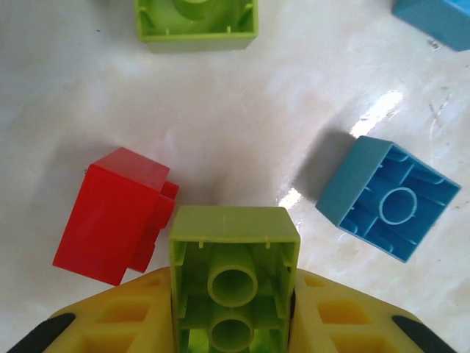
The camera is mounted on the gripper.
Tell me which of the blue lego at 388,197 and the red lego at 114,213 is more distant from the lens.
blue lego
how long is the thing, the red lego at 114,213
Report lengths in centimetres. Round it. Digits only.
4
